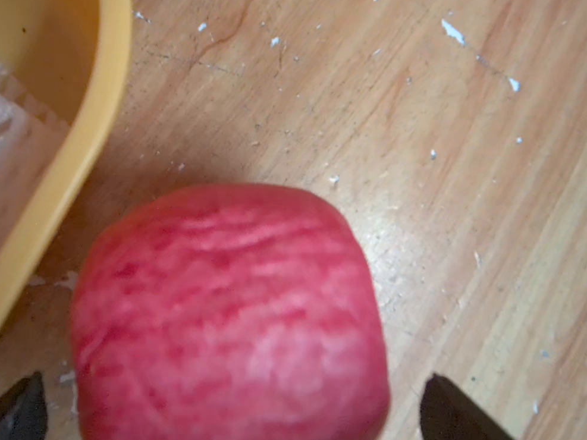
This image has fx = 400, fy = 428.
does the surface at (546, 248) sit further than 30 cm away from the lens
No

Can you tell me whether the surface at (501, 181) or the surface at (61, 287) is closer to the camera? Reply in plain English.
It's the surface at (61, 287).

Taking depth into account, what's the distance between the surface at (103, 51) and the surface at (546, 248)? Reply in plain English.
18.4 cm

How far from the camera would you say the surface at (331, 55) is? Reply in plain English.
Its depth is about 15.0 cm.

distance from camera to the surface at (553, 304)? Reply in plain English.
Depth: 18.6 cm.

Please estimate how far the surface at (457, 214) lies from the surface at (61, 287). Reply in plain English.
About 14.8 cm.

